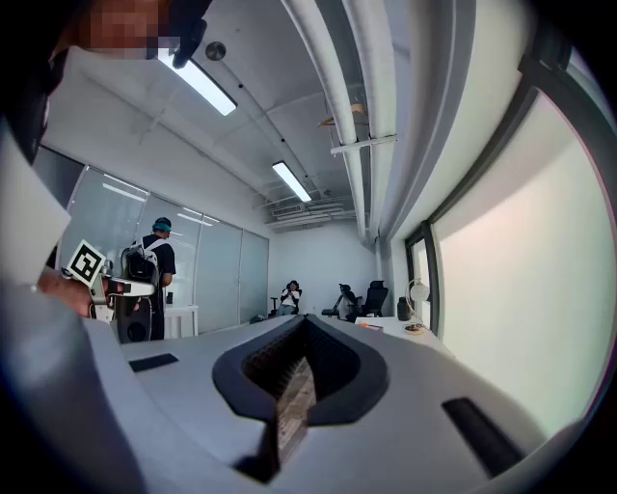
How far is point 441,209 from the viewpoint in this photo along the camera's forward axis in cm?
106.2

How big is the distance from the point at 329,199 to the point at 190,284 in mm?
3554

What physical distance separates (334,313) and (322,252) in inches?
63.79

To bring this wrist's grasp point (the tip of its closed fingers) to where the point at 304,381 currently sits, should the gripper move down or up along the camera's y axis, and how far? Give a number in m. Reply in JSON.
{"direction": "down", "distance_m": 1.585}

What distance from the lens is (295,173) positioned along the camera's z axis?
2956 millimetres

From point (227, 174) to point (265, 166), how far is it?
1.069 metres

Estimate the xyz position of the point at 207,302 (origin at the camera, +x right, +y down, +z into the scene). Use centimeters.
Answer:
(-195.5, 108.9, 244.1)

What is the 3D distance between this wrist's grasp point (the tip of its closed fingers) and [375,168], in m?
1.238

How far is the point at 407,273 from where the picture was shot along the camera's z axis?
2192mm

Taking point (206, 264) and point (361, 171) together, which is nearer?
point (361, 171)

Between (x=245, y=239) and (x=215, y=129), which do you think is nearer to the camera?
(x=215, y=129)

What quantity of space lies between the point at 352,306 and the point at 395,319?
66.99 inches

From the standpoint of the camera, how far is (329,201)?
3708mm

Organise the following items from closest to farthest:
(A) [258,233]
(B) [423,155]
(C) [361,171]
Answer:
(B) [423,155] → (C) [361,171] → (A) [258,233]

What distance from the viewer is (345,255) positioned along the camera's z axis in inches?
147.51

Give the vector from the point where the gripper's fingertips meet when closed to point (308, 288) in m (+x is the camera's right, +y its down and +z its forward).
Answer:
(0.039, 1.104, 3.820)

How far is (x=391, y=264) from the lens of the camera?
239.6 cm

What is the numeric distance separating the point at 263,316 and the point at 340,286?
7.649 feet

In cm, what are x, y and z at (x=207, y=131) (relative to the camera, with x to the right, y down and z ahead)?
(-176.9, -203.9, 188.9)

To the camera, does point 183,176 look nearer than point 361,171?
No

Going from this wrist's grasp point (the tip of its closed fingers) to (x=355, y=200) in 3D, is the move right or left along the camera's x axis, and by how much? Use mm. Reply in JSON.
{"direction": "right", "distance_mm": 522}

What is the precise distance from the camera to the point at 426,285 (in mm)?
1637

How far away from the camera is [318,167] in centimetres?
267.1

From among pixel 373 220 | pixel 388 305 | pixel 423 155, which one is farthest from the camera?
pixel 388 305

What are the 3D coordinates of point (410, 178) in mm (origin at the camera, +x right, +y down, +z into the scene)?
(908, -610, 1074)

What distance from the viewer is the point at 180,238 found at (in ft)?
6.983

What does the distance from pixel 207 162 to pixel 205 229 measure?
1.497 metres
